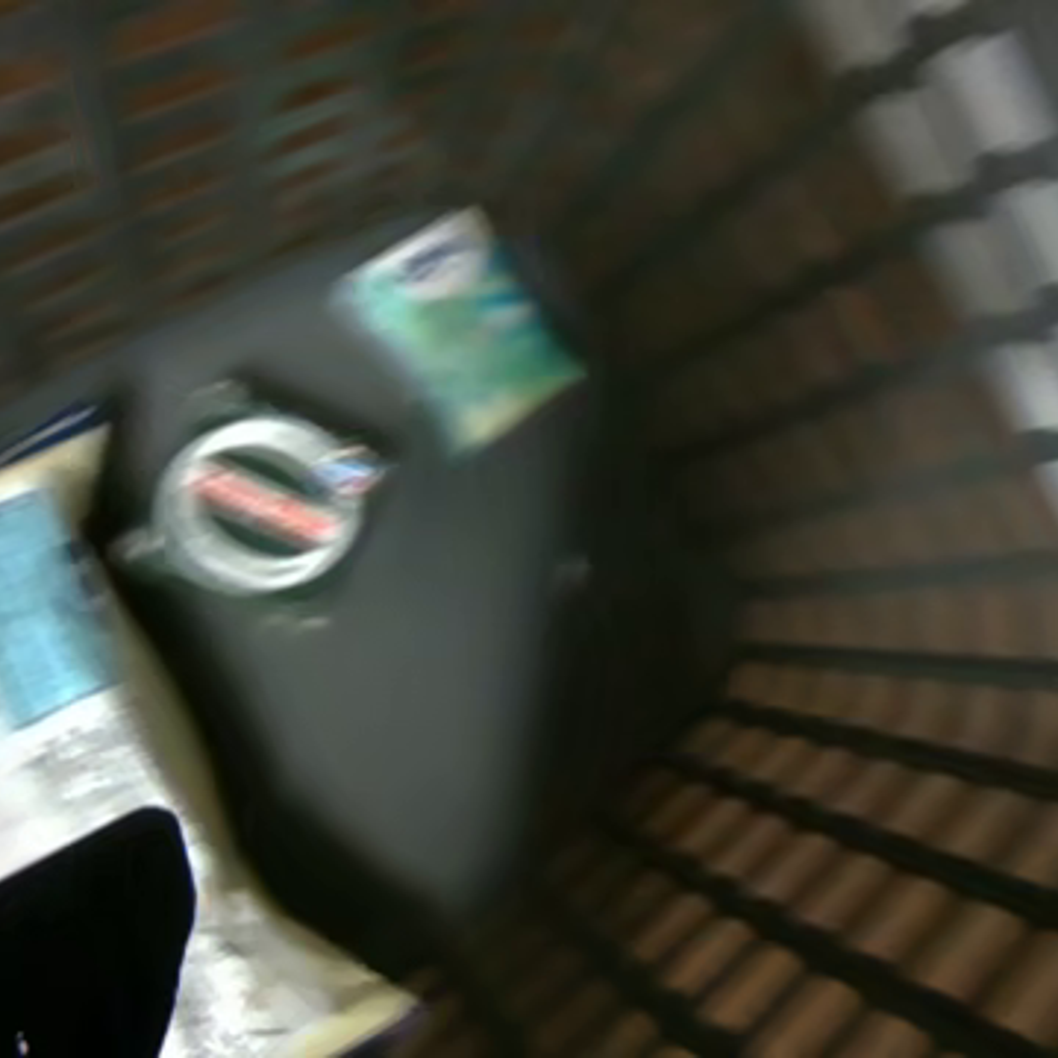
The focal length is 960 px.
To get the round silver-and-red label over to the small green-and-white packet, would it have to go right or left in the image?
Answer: right
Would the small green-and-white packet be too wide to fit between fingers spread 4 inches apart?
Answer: no
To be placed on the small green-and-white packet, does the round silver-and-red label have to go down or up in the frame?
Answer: up
